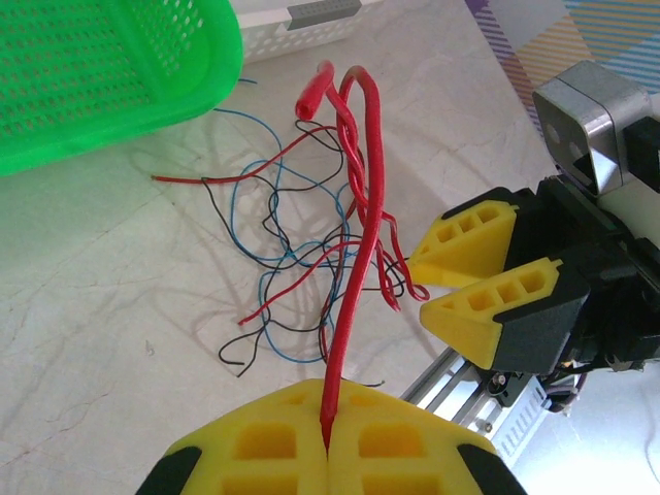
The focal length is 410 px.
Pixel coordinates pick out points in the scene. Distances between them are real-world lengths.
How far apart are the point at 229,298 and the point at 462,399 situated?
0.264 metres

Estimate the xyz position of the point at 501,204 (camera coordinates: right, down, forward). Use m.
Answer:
(0.093, -0.023, 0.211)

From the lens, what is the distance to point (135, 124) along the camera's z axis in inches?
8.88

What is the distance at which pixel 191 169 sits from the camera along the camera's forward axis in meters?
0.336

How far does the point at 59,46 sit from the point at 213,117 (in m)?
0.122

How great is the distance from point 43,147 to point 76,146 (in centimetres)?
1.6

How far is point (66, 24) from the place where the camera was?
31.0 cm

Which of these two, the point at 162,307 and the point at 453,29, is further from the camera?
the point at 453,29

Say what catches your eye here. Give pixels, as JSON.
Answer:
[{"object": "red cable", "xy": [373, 186]}]

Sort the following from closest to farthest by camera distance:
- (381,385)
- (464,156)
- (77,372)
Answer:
(77,372)
(381,385)
(464,156)

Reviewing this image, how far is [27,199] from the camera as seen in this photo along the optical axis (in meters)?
0.276

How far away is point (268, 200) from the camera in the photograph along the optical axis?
362 millimetres

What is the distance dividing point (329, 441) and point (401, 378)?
34.5 centimetres

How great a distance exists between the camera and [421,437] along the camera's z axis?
0.067 meters

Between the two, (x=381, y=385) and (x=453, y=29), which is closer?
(x=381, y=385)

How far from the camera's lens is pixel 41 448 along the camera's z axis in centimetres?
25.1

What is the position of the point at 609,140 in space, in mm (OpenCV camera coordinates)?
(105, -40, 148)

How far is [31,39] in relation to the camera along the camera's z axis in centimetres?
29.6
